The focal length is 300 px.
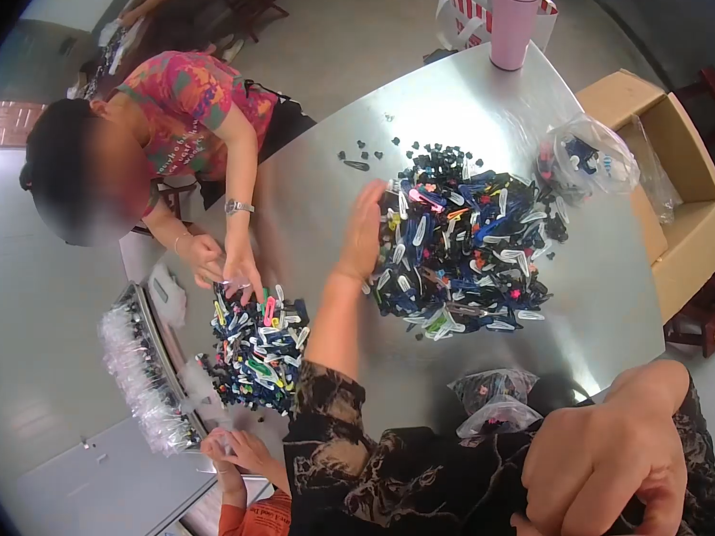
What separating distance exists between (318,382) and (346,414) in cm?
5.9

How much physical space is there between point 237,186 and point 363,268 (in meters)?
0.323

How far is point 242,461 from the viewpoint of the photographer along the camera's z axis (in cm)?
56.8

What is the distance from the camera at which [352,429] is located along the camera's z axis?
1.112 feet

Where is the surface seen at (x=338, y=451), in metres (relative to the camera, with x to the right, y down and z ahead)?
(-0.027, 0.205, 0.285)

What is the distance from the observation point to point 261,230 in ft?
1.975

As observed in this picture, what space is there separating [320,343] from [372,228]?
17.5 centimetres

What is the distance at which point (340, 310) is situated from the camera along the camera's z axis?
40.7 centimetres

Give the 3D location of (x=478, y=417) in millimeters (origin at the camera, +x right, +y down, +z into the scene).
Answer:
(160, 203, 337)

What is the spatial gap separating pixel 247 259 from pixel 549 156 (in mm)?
537

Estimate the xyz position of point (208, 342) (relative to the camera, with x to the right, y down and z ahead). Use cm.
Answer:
(-42.4, 20.3, 73.0)

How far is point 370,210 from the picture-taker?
0.408 meters

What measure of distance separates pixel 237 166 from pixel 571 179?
0.576 m

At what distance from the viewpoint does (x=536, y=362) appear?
540mm

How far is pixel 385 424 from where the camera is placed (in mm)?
556

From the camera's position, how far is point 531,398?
513 millimetres

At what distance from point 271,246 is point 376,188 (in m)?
0.271

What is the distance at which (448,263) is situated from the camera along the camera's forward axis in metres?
0.437
